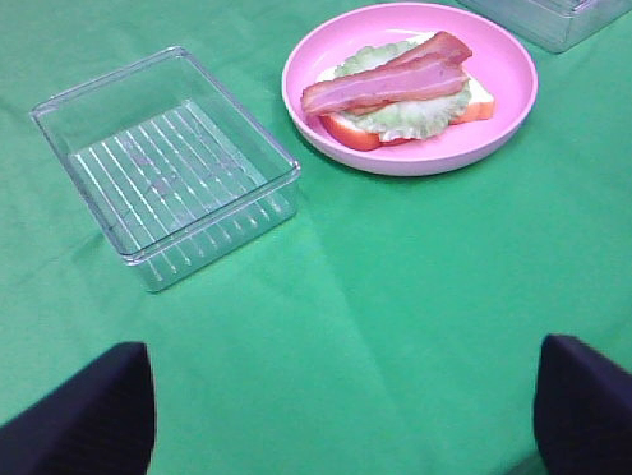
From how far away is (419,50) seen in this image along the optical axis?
20.87 inches

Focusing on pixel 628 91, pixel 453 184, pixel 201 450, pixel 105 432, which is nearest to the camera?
pixel 105 432

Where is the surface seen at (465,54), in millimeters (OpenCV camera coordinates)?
(125, -154, 521)

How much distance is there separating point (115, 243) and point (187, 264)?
0.052 meters

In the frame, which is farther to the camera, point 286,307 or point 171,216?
point 171,216

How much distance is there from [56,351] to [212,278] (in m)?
0.107

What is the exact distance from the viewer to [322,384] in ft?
1.266

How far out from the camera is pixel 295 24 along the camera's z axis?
630mm

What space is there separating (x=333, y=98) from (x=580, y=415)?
0.420 meters

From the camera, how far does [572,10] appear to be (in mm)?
537

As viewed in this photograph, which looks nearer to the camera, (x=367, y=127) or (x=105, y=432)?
(x=105, y=432)

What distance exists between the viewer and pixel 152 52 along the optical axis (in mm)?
618

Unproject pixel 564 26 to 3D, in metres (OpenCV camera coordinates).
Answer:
(0.221, -0.188, 0.550)

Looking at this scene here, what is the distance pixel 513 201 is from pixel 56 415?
418 millimetres

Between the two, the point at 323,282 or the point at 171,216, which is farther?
the point at 171,216

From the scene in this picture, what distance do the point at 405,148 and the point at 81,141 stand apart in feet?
0.886

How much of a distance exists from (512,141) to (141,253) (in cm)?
30.1

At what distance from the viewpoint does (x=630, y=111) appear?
0.514 meters

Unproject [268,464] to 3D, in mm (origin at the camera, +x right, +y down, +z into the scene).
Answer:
(-26, 126, 360)

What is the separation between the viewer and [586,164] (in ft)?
1.579

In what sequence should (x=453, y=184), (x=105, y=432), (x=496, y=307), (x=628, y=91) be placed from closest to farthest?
1. (x=105, y=432)
2. (x=496, y=307)
3. (x=453, y=184)
4. (x=628, y=91)

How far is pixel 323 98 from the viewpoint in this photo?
1.635 ft

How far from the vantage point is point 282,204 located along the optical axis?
0.454m
